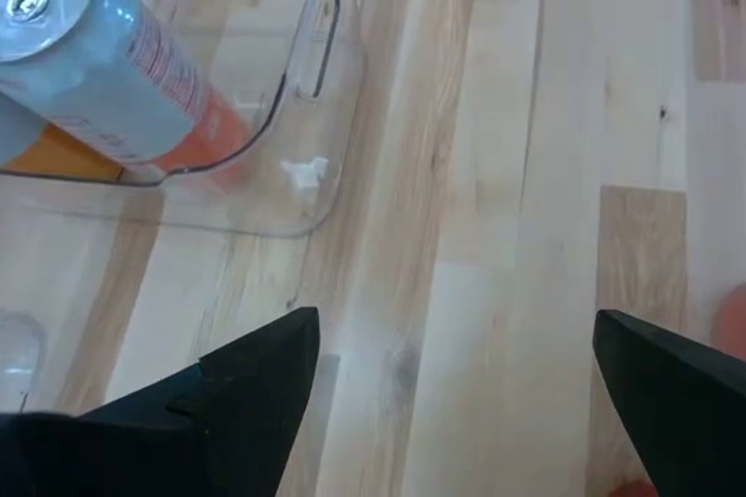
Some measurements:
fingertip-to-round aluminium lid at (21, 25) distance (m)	0.205
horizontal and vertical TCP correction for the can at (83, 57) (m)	left 0.138 and up 0.068
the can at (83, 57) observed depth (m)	0.170
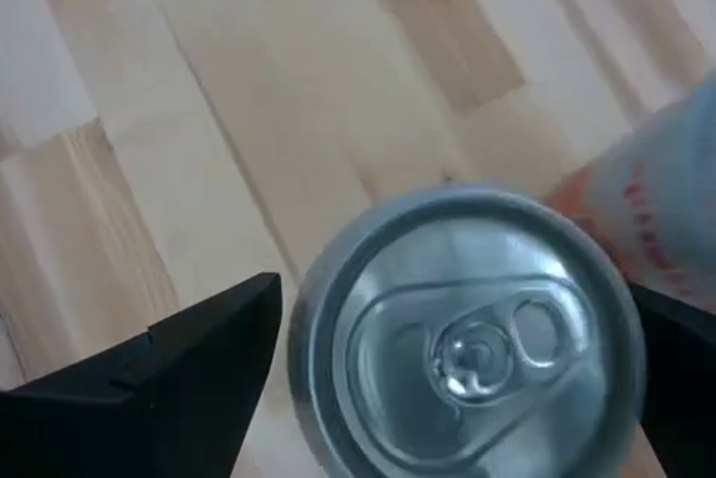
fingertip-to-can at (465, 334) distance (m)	0.026
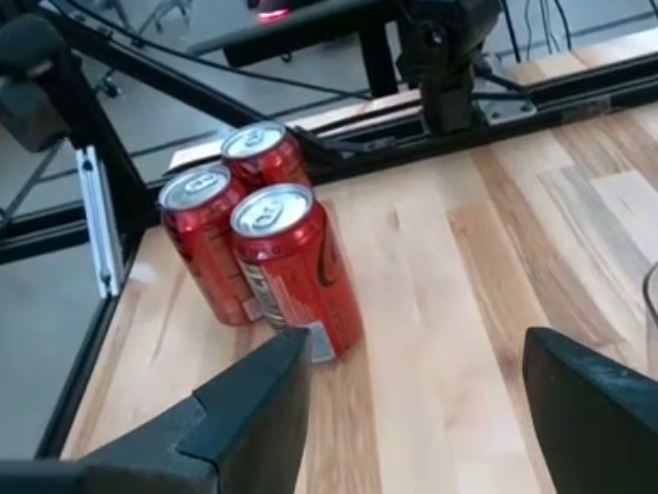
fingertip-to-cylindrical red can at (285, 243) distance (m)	0.235
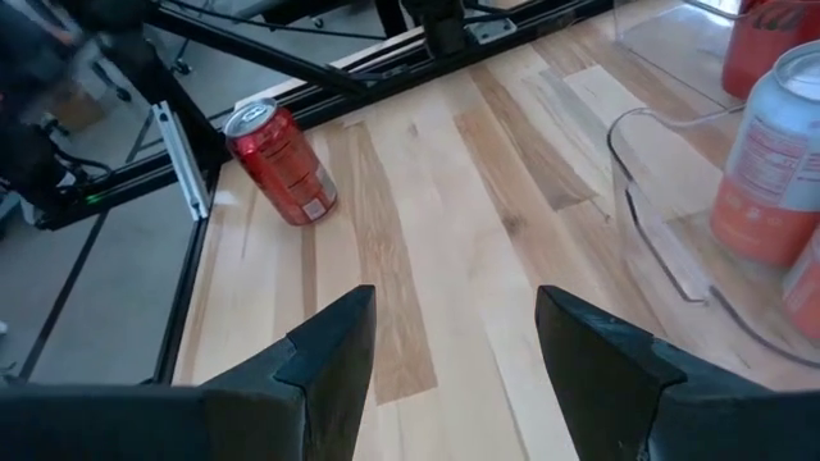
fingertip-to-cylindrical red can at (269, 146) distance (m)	0.308
